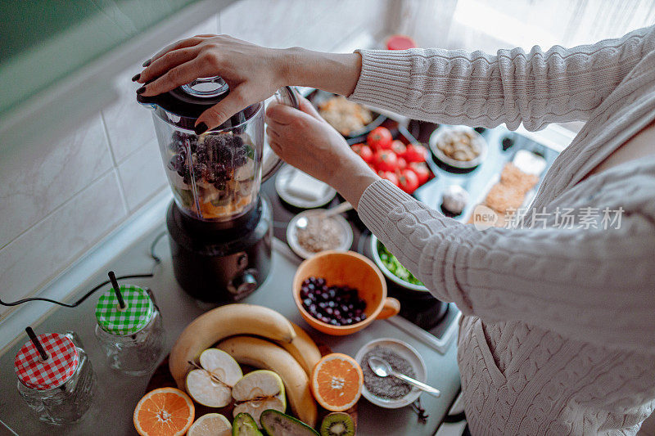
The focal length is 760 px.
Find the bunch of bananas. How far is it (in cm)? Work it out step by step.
Pixel: (254, 351)
Edge pixels: (187, 326), (311, 369)
Apparent span = √((311 - 187)² + (369 - 326)²) = 131 px
Physical span ≈ 19.0 cm
Distance from the camera = focal length × physical span / apparent span = 760 × 19.0 / 131 = 110.2 cm
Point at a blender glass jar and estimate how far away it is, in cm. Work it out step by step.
Pixel: (210, 154)
Edge pixels: (186, 85), (233, 218)
Apparent span = √((233 - 186)² + (218 - 85)²) = 141 px
Physical span ≈ 19.1 cm
Distance from the camera = focal length × physical span / apparent span = 760 × 19.1 / 141 = 103.0 cm
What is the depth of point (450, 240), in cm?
85.1
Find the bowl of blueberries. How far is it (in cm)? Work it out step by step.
Pixel: (341, 293)
Edge pixels: (293, 281), (399, 306)
Apparent span = √((399 - 293)² + (306 - 281)²) = 109 px
Physical span ≈ 17.0 cm
Distance from the camera = focal length × physical span / apparent span = 760 × 17.0 / 109 = 118.5 cm
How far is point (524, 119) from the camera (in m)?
0.99
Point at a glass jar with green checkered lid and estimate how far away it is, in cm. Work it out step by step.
Pixel: (129, 329)
Edge pixels: (112, 273), (140, 375)
Apparent span = √((140 - 112)² + (375 - 273)²) = 106 px
Physical span ≈ 14.5 cm
Distance from the camera = focal length × physical span / apparent span = 760 × 14.5 / 106 = 104.0 cm
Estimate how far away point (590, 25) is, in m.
1.46
